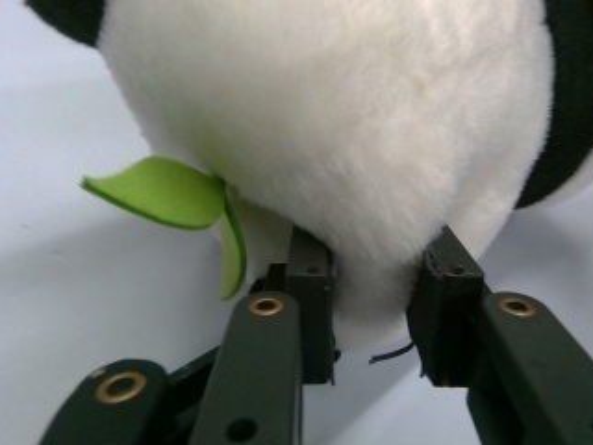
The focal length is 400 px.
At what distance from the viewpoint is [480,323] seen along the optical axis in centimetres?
6.8

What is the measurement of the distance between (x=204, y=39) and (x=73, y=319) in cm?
9.7

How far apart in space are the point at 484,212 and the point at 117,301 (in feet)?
0.393

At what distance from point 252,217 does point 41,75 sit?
155mm

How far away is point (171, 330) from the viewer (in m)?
0.138

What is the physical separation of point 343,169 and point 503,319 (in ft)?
0.130

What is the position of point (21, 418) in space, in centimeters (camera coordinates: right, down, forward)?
(-7.4, 5.3, 11.5)

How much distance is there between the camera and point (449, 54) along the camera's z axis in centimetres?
9.3

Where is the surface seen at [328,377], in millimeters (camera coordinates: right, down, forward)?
(7, 31, 81)

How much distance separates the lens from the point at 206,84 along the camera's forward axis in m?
0.094

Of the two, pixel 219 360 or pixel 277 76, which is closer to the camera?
pixel 219 360

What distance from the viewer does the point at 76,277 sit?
0.141 meters

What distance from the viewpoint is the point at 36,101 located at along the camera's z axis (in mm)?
183

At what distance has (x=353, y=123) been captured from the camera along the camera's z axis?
9.3cm

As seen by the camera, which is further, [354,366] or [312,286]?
[354,366]

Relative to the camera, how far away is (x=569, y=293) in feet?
0.638
